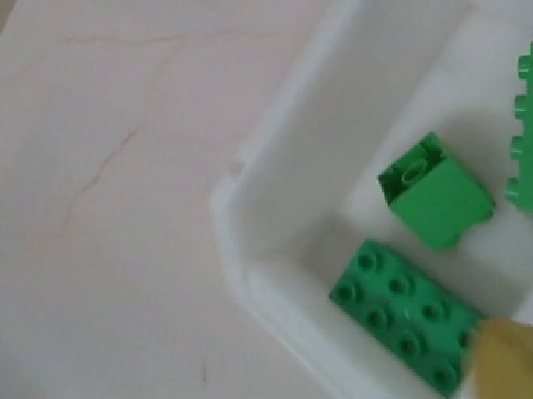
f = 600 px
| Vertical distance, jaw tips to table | 0.182 metres |
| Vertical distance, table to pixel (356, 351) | 0.038 metres |
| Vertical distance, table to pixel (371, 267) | 0.026 metres |
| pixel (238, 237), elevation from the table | 0.059 metres |
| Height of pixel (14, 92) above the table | 0.000 metres |
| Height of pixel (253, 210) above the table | 0.061 metres |
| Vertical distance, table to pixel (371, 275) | 0.023 metres |
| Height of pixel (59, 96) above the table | 0.000 metres |
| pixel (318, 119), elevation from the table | 0.057 metres |
